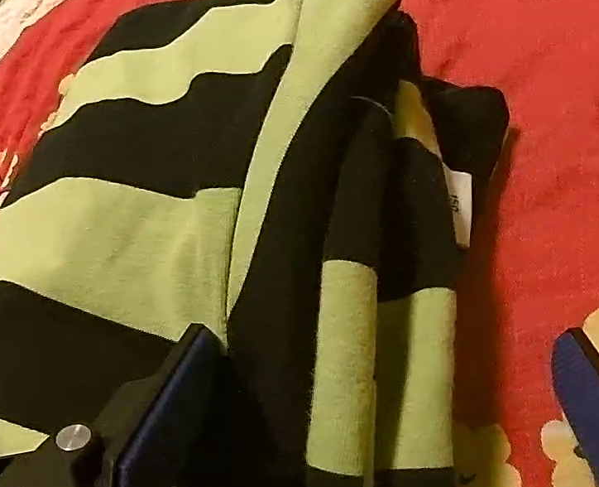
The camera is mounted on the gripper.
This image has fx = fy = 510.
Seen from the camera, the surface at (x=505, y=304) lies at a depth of 5.4in.
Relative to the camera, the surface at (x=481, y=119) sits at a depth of 5.9in.
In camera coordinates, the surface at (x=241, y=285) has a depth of 4.5in.
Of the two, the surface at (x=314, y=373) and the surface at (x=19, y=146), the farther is the surface at (x=19, y=146).
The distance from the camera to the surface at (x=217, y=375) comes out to 4.3in.
